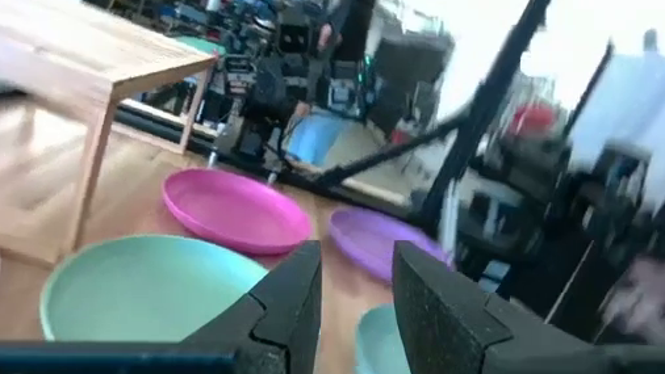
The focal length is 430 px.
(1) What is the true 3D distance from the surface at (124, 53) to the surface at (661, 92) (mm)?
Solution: about 2432 mm
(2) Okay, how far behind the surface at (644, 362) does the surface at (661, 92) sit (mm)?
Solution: about 2003 mm
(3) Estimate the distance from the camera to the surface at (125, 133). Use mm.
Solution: about 686 mm
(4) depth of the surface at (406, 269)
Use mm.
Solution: about 92 mm
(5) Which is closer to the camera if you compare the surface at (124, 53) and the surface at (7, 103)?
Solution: the surface at (124, 53)
